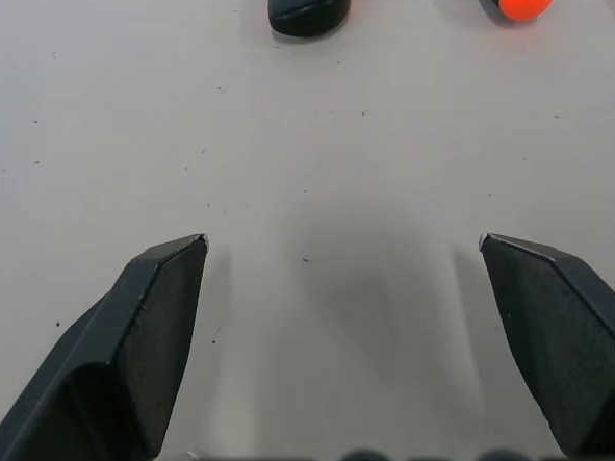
The knife located at 310,0 from the surface at 449,277, distance in inches?
Answer: About 4.8 inches.
Does the knife located at 310,0 appear deeper in the image than the surface at 413,250?
Answer: Yes.
farther from camera: the surface at 535,347 or the surface at 449,277?
Answer: The farther one is the surface at 449,277.
Which object lies further away from the lens, the surface at 339,34 or the surface at 152,284?
Answer: The surface at 339,34 is more distant.
How far from the camera would you say the surface at 183,306 is in inches?
Answer: About 3.3 inches.
depth from camera for the surface at 152,406
[inches]
Answer: The surface at 152,406 sits about 2.7 inches away.
